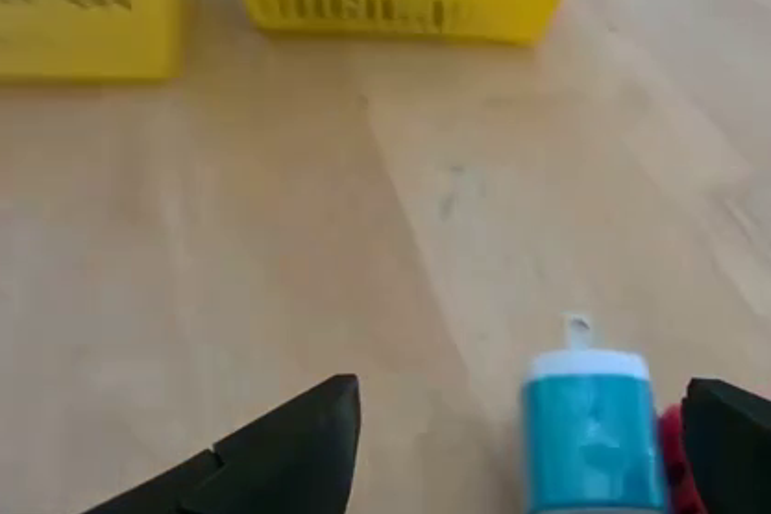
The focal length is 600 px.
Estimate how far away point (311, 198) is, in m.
0.191
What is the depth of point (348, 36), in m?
0.256
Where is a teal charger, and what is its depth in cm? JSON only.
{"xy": [598, 501], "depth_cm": 11.1}
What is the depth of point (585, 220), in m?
0.200
